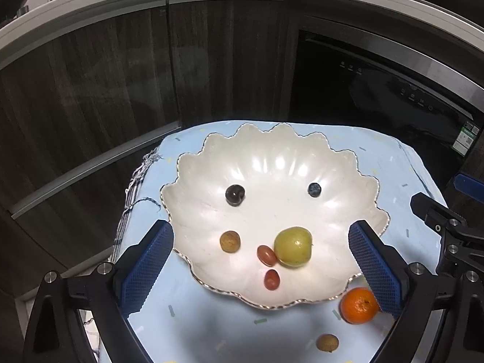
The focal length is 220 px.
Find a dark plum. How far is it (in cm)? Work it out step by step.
Location: (235, 194)
Edges: (235, 184), (235, 206)
Size in the image = 206 − 184 = 22 px
True size ≈ 3.2 cm
Distance = focal length × true size ÷ size in the image = 220 × 3.2 ÷ 22 = 32.0 cm
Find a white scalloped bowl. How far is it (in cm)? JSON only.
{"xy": [281, 166], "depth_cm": 36.5}
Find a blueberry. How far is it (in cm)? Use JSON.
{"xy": [314, 189], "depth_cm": 33.3}
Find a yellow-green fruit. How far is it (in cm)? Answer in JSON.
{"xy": [293, 245], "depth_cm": 23.0}
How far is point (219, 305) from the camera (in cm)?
21.4
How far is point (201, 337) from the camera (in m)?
0.18
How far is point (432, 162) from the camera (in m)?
0.46
